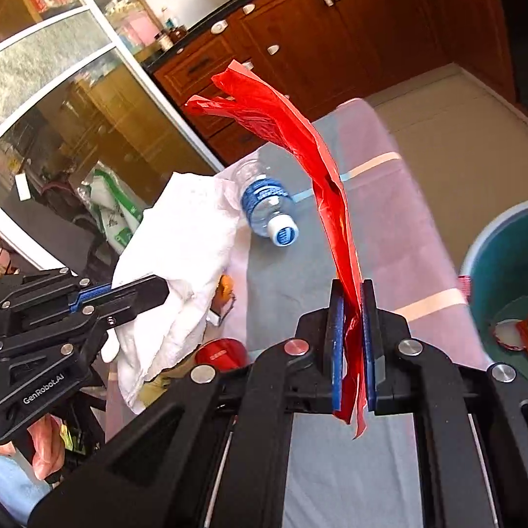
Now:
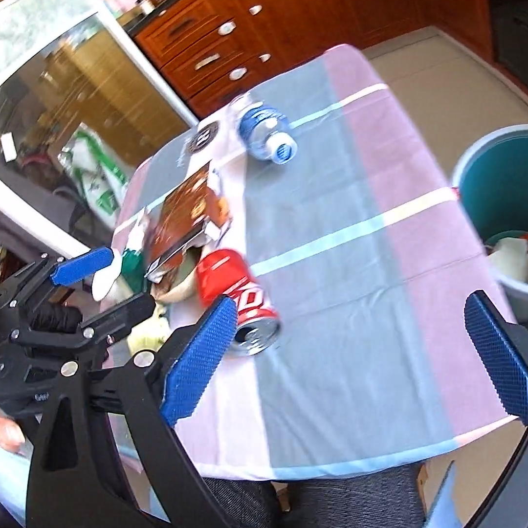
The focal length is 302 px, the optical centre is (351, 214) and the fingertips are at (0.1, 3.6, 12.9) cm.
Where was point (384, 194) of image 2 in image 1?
[388, 292]
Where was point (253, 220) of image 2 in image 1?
[255, 305]
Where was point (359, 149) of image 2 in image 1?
[365, 234]
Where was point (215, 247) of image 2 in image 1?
[218, 328]
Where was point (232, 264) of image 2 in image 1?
[230, 357]
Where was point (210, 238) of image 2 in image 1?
[211, 323]
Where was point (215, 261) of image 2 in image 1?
[214, 351]
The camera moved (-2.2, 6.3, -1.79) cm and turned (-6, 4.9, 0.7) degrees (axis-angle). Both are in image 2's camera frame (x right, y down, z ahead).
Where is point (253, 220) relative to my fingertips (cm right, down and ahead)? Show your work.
Same point in image 1: (255, 305)
Lens distortion: too large to triangulate
Depth by eye ≈ 34.1 cm
Right of the camera ≈ -11.4 cm
Down from the camera ≈ 0.7 cm
Offset = (right, down, depth) - fingertips = (-11.4, 0.7, 34.1) - (0.1, 3.6, 12.9) = (-11.5, -2.9, 21.2) cm
Would the fingertips close on that exact spot? no
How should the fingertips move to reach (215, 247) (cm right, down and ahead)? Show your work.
Same point in image 1: (218, 328)
Lens distortion: too large to triangulate
Depth by eye ≈ 32.3 cm
Right of the camera ≈ -15.7 cm
Down from the camera ≈ 3.8 cm
Offset = (right, down, depth) - fingertips = (-15.7, 3.8, 32.3) - (0.1, 3.6, 12.9) = (-15.8, 0.2, 19.4) cm
Would the fingertips close on that exact spot? no
